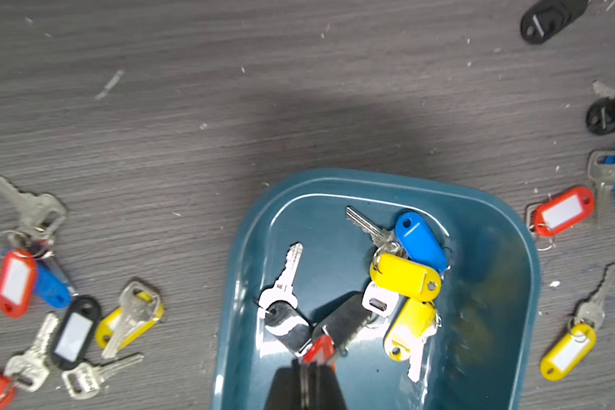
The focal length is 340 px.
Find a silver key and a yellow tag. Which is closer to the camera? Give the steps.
Silver key: at (82, 379), depth ≈ 23.0 cm
Yellow tag: at (569, 351), depth ≈ 25.8 cm
Depths: 23.0 < 25.8
Answer: silver key
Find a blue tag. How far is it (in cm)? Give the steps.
Position in the image: (412, 232)
Edges: (401, 215), (438, 272)
Apparent span = √((438 - 401)² + (272 - 215)²) = 68 px
Actual span ≈ 4.5 cm
Distance from the camera = focal length × actual span / apparent span = 340 × 4.5 / 68 = 22.5 cm
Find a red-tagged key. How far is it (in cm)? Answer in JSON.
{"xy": [18, 273], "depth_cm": 21.0}
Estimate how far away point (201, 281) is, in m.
0.232
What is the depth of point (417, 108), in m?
0.232
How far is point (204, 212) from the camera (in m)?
0.227
